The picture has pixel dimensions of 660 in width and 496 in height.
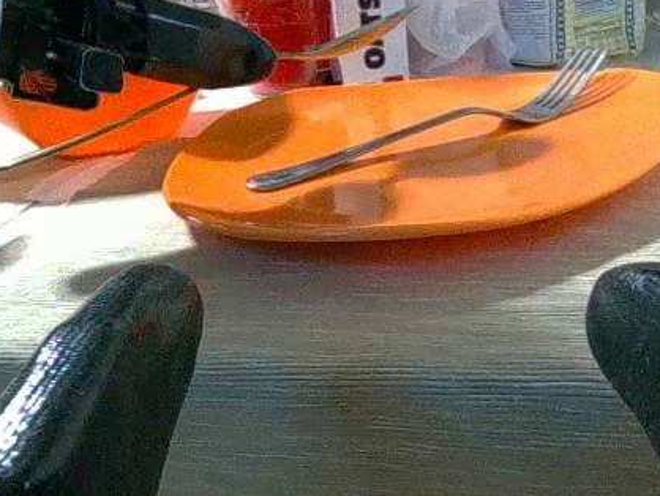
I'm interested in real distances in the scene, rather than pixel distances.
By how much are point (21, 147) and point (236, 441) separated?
32.1cm

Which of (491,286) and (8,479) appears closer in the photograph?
(8,479)

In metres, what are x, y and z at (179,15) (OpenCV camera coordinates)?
(-0.049, -0.076, 0.211)

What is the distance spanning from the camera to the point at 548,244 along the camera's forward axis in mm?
187

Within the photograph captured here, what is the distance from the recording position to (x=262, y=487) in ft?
0.56

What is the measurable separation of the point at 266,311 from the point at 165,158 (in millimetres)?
190

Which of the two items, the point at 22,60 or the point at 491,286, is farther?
the point at 22,60

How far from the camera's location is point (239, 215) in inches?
8.54

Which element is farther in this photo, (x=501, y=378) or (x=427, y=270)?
(x=427, y=270)

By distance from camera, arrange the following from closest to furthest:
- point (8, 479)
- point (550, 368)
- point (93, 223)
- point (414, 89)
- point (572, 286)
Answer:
point (8, 479)
point (550, 368)
point (572, 286)
point (93, 223)
point (414, 89)

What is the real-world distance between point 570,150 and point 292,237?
0.12 metres

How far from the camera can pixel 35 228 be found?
0.27m

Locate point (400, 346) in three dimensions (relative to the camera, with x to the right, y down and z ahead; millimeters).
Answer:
(17, 23, 151)

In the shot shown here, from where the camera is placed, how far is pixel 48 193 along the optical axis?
316 millimetres

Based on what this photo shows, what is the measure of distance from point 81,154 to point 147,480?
32.2 cm

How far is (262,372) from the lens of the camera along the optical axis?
153mm

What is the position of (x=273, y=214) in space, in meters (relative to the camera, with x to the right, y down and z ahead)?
(-0.019, -0.012, 0.224)

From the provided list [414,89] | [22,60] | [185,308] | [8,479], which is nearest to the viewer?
[8,479]

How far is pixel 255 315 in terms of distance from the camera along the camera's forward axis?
0.571ft

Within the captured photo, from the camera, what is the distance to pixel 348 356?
0.495 ft

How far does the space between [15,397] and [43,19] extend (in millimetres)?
164

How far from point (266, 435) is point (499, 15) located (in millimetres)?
350

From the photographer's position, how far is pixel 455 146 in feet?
0.89
